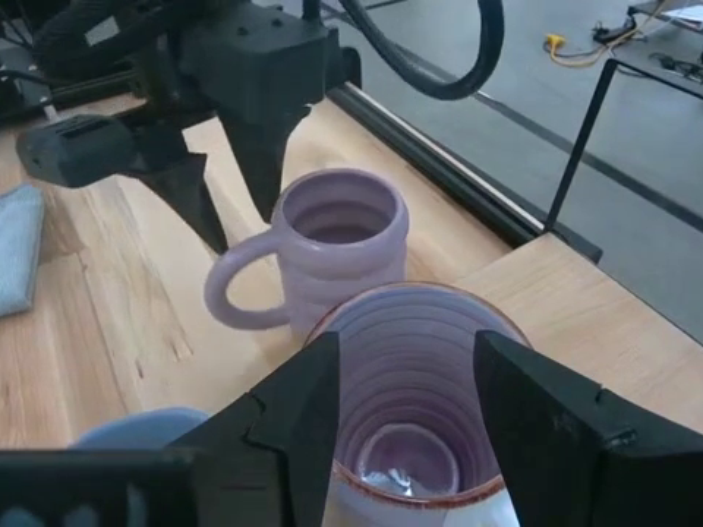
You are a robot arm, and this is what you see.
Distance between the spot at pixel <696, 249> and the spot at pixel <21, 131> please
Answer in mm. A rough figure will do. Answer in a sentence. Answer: My estimate is 1895 mm.
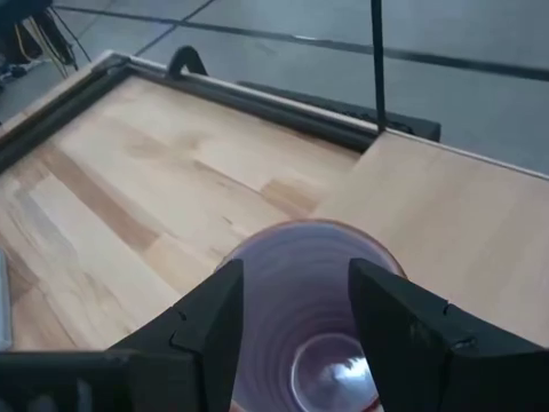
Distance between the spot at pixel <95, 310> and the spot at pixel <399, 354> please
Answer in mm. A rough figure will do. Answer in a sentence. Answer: My estimate is 355 mm.
